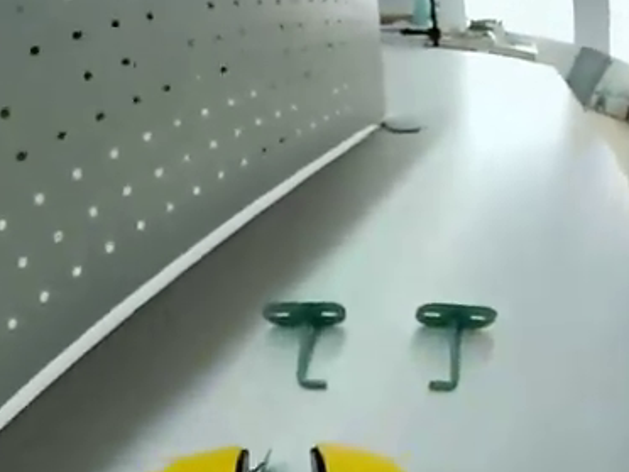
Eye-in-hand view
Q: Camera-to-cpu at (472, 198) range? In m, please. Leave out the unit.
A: cpu not visible
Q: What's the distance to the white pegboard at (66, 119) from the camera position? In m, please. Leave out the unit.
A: 0.152
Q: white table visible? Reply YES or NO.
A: YES
